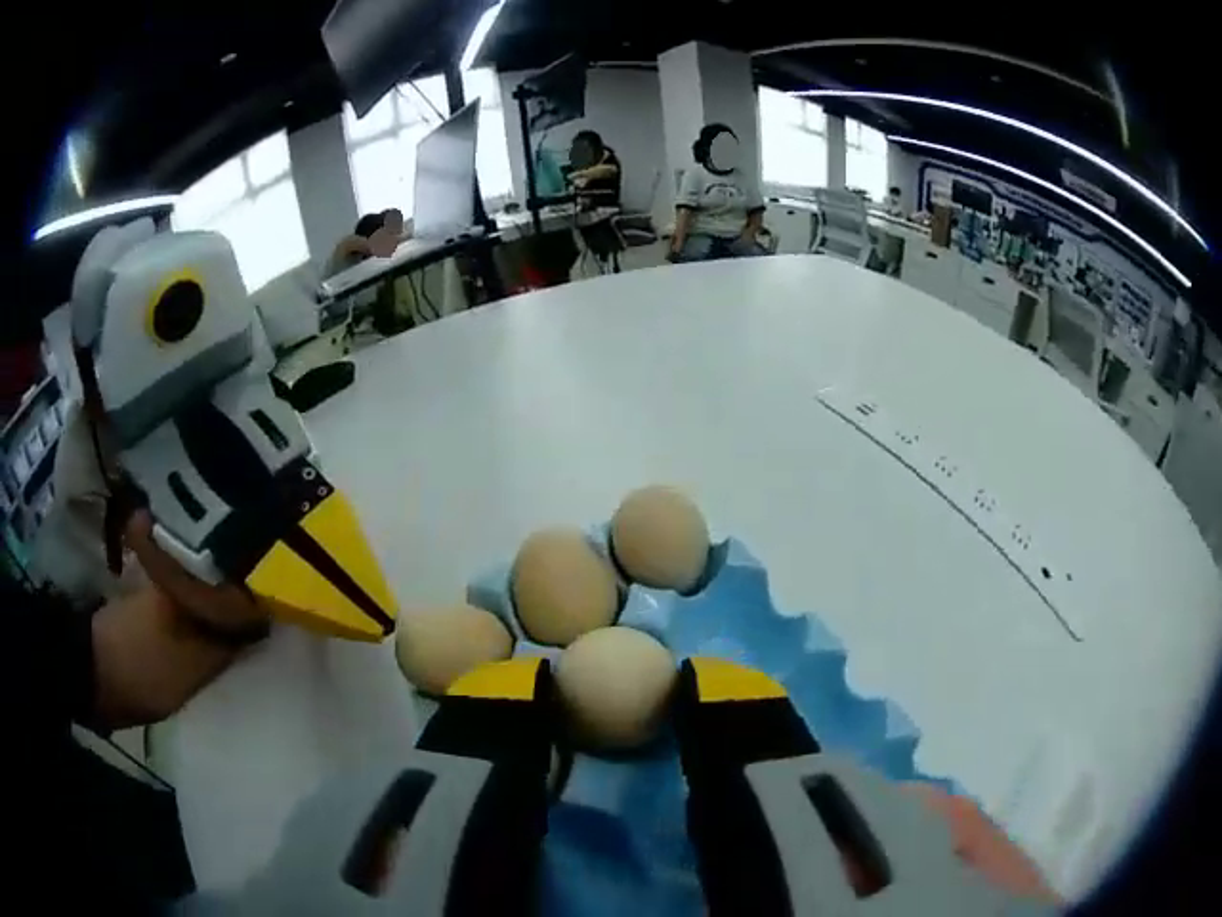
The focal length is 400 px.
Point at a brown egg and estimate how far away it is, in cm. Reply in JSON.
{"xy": [659, 530], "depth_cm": 15.3}
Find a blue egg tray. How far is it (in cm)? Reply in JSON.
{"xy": [631, 822], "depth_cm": 8.4}
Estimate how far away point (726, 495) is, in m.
0.227
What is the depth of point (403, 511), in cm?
23.8
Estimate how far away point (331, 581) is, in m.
0.100
